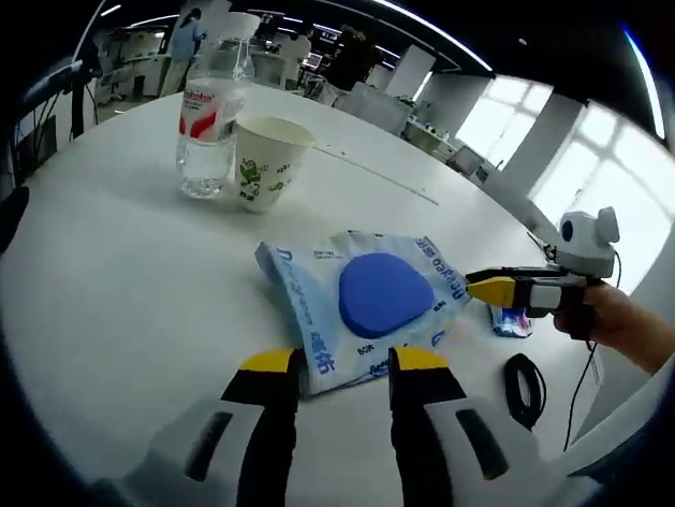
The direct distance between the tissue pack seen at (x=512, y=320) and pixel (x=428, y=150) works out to 335.4 cm.
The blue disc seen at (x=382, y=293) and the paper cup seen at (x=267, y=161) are 14.4 cm apart.
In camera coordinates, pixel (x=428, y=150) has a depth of 296.8 cm.
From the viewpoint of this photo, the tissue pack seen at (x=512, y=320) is 26.1 cm away.
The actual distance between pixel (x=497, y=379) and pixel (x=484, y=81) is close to 543.1 cm.
